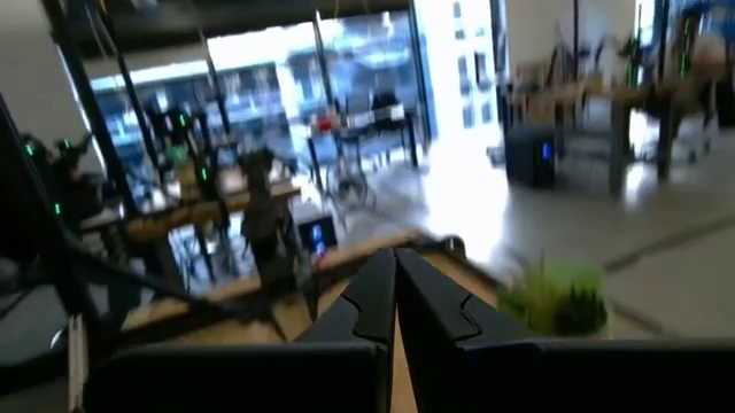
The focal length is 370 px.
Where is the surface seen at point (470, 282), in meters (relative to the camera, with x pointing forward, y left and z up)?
(0.744, -0.209, -0.159)

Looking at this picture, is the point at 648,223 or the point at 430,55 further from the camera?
the point at 430,55

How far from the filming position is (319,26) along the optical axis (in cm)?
438.4

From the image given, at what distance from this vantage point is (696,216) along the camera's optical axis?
2.50 meters

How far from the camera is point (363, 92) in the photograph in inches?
185.82

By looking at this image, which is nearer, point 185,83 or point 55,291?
point 55,291

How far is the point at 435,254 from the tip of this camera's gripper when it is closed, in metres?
0.80

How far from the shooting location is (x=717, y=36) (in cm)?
313.7

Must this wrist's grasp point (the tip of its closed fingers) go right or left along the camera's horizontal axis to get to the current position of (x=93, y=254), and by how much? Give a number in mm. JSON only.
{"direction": "left", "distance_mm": 499}

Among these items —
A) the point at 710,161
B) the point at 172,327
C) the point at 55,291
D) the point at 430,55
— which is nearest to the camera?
the point at 55,291

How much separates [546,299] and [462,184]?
12.122ft

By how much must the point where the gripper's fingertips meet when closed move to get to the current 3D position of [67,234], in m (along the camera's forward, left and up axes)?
(0.531, 0.528, -0.037)

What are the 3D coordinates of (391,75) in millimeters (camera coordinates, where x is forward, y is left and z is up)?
(4783, -325, 1640)

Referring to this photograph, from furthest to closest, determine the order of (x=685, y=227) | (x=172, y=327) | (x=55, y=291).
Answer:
1. (x=685, y=227)
2. (x=172, y=327)
3. (x=55, y=291)

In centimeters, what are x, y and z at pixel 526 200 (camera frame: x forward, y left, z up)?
(328.9, -142.0, 2.5)

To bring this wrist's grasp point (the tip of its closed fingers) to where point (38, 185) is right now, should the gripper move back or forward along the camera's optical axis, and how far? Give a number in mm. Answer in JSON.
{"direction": "forward", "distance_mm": 492}

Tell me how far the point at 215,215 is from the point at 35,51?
112.79 inches

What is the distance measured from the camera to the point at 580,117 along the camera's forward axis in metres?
3.31

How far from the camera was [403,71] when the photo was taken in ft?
15.82

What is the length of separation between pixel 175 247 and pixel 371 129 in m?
3.28

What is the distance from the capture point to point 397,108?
4736mm

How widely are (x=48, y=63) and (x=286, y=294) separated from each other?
3.67 m

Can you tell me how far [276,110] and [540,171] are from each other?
2940 millimetres

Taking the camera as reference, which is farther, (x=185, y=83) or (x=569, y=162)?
(x=185, y=83)

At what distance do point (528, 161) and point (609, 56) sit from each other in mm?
1335

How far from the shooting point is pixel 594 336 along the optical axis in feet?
1.27

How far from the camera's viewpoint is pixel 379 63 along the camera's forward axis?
4705 mm
